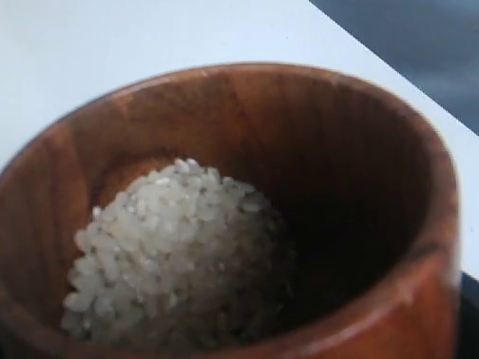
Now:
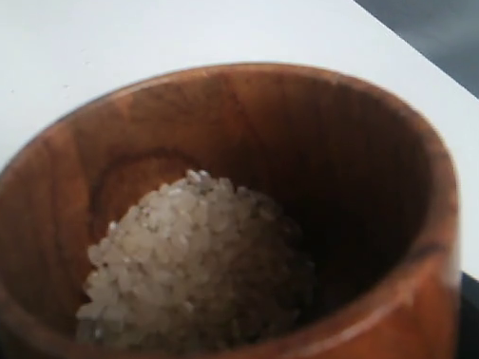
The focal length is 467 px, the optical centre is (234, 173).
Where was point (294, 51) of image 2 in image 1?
hidden
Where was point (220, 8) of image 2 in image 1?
hidden
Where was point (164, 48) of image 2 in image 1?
hidden
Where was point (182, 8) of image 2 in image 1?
hidden
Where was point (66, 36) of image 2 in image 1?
hidden
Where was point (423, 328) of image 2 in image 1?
on the gripper
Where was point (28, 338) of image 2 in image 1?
on the gripper
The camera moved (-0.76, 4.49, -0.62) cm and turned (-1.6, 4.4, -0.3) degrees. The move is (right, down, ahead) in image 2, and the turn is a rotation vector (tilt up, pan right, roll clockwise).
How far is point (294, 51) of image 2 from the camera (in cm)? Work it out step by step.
Match in image 1: hidden, so can't triangulate
Depth ≈ 39.1 cm
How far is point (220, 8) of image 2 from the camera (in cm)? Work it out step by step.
Match in image 1: hidden, so can't triangulate
Depth ≈ 41.1 cm
